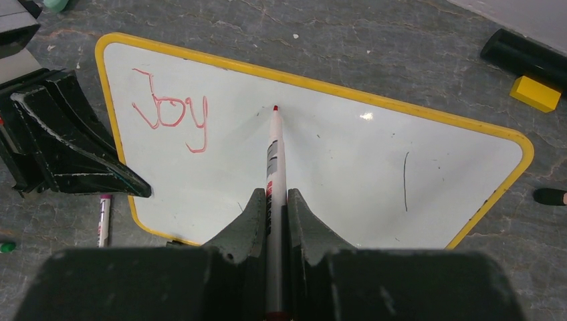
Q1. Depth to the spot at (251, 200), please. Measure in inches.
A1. 4.9in

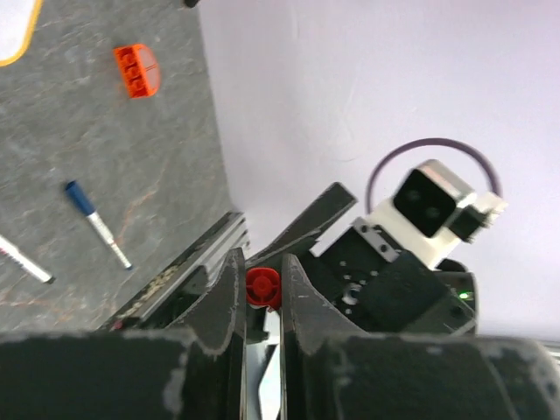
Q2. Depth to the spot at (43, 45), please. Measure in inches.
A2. 14.8in

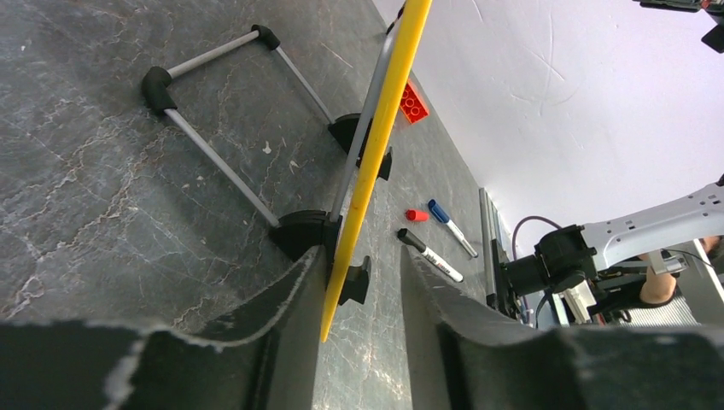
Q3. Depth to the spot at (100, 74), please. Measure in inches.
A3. 6.5in

